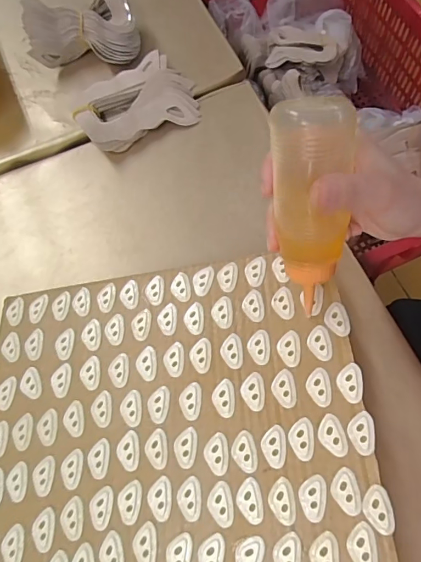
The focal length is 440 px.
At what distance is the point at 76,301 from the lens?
383 mm

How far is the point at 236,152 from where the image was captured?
0.447 m

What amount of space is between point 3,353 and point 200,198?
0.223m

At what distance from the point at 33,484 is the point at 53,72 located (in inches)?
16.29

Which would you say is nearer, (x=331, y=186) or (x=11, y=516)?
(x=331, y=186)

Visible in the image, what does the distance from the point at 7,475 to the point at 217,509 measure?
0.526 feet

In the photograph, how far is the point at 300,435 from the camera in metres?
0.297

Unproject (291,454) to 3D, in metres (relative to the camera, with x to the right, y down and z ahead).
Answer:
(0.054, 0.114, 0.294)

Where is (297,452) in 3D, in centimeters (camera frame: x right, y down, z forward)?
(5.8, 11.3, 29.3)

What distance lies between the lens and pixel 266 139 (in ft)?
1.473

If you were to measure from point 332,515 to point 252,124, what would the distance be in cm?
35.9

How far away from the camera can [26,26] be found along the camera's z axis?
455mm

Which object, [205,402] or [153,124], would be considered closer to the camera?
[205,402]

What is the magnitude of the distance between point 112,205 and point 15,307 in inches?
5.05

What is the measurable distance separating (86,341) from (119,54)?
30.9cm

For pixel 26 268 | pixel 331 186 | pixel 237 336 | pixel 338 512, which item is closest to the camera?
pixel 331 186

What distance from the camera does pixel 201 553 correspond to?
0.284 meters

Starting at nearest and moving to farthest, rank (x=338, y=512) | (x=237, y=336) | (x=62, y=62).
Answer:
(x=338, y=512), (x=237, y=336), (x=62, y=62)

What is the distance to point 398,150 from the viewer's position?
0.719 m

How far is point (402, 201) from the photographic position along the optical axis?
0.265 m

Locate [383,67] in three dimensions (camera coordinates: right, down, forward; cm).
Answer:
(34.5, -42.4, 83.9)

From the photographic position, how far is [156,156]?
44.9 cm
